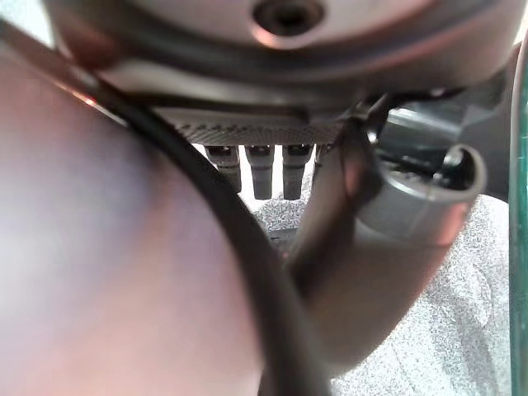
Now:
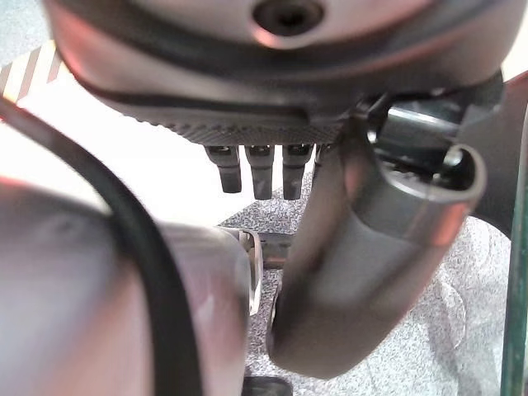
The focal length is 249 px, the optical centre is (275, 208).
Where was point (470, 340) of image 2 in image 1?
[498, 318]
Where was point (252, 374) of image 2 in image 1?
hidden
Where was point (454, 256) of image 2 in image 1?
[473, 236]
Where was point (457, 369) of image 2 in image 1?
[488, 348]
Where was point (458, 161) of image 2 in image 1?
on the gripper
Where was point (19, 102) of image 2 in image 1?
hidden
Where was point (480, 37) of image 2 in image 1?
on the gripper
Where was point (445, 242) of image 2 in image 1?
on the gripper
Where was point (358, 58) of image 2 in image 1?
on the gripper
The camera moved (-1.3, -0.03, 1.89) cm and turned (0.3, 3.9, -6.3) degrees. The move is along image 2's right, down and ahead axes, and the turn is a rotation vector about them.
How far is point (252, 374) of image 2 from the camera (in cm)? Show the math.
Same point in image 1: hidden, so can't triangulate
Estimated depth: about 47.9 cm
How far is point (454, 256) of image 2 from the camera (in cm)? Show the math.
Same point in image 1: (473, 236)
Lens distortion: small
Corrected for the turn = (473, 236) rotated by (-0.3, -3.9, 6.3) degrees = (443, 256)
Shift in x = 443 - 454 = -11 px
Pixels from centre = 443 - 275 = 168 px
Depth = (focal length * move right - pixels from centre * move ahead) / shift = (249 * (-1.3) - 168 * 1.89) / (-11) = (-323.7 - 317.52) / (-11) = -641.22 / (-11) = 58.3 cm
